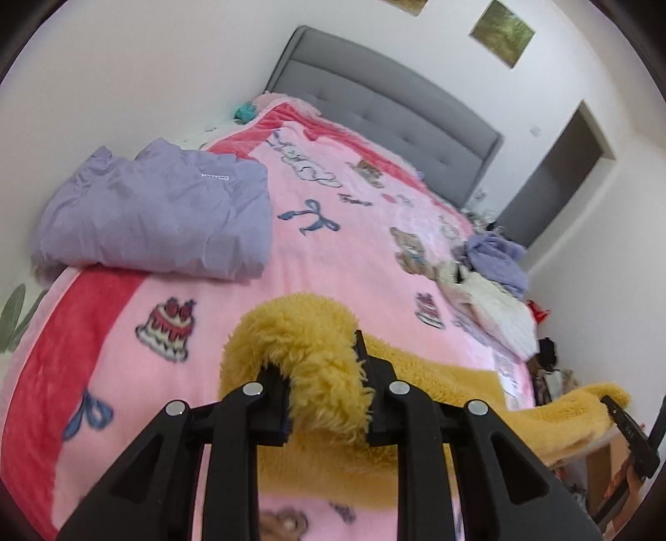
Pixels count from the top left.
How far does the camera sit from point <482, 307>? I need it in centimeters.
64.6 centimeters
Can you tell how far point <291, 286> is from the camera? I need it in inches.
19.5 inches
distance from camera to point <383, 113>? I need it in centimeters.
135.6 centimeters
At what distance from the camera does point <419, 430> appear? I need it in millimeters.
56 millimeters
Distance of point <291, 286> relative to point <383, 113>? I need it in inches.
56.7 inches
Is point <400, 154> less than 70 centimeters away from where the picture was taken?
no
